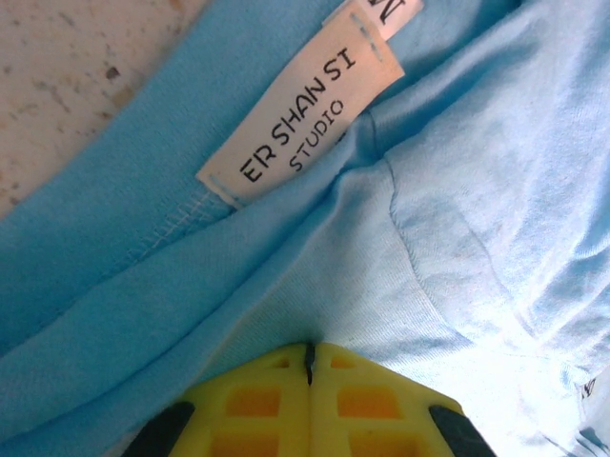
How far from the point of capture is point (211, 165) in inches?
2.50

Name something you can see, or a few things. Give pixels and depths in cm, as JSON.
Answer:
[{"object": "white neck label", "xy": [301, 125], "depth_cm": 6.8}]

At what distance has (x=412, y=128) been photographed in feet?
0.26

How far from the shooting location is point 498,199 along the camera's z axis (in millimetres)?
97

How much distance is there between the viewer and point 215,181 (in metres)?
0.07

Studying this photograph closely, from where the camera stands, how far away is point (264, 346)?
82 millimetres

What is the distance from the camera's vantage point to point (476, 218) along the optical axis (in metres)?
0.10

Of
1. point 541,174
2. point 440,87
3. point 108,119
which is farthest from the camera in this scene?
point 541,174

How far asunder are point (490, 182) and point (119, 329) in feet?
0.29

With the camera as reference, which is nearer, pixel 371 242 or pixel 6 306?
pixel 6 306

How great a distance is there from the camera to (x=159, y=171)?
61 mm

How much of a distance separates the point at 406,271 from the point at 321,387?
37mm

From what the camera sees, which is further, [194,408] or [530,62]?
[530,62]

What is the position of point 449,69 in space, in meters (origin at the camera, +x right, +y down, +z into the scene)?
(0.030, -0.033, 0.076)

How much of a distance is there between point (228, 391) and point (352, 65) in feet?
0.21

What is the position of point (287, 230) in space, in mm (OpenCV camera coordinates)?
(-3, 1, 74)

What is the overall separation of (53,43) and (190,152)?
0.90 inches

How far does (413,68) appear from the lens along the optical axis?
0.247 ft
